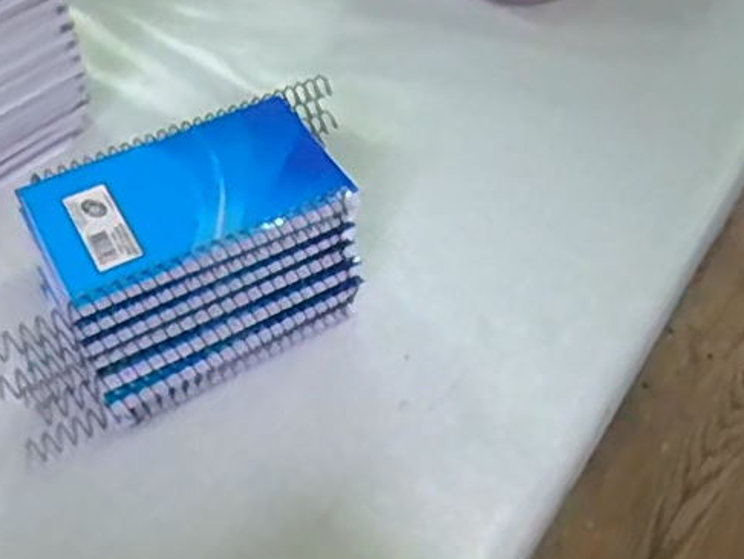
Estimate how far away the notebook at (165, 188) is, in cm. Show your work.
Endpoints: (38, 250), (322, 146)
Physical size ≈ 13.7 cm
Size in pixels = √((322 - 38)² + (250 - 146)²) = 302 px
Focal length ≈ 890 px
Distance = focal length × physical size / size in pixels = 890 × 13.7 / 302 = 40.4 cm
